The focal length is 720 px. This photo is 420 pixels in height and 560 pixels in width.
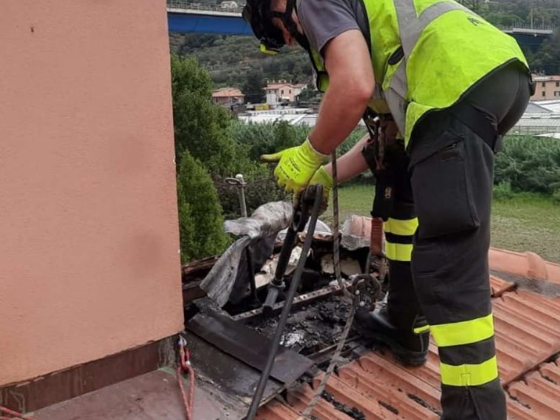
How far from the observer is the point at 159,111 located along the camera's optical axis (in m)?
2.09

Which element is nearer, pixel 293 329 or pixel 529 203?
pixel 293 329

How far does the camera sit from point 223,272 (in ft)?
9.35

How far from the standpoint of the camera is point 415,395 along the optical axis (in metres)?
2.51

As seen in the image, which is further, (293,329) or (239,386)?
(293,329)

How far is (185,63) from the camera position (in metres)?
18.1

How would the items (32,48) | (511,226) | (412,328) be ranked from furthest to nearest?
(511,226)
(412,328)
(32,48)

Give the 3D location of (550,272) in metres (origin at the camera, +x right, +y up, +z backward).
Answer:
(1.49, -0.35, -3.92)

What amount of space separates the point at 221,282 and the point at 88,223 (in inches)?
36.6

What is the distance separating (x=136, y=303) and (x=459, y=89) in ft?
3.60

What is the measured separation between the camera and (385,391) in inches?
98.6

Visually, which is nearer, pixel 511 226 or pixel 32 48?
pixel 32 48

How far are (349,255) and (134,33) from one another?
1894 millimetres

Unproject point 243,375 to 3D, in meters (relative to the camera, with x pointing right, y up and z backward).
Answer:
(-0.11, -0.52, -2.32)

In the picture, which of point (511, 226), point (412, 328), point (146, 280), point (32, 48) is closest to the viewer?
point (32, 48)

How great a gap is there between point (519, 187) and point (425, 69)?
108 feet

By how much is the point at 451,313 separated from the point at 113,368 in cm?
97

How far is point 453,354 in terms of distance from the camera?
1968 millimetres

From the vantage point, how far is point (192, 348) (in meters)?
2.41

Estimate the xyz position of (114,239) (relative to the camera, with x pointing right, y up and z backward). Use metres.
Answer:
(-0.45, -0.08, -2.05)

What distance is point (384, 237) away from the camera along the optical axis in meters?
2.78

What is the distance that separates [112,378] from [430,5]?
1406 mm

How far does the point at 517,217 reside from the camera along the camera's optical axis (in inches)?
1121
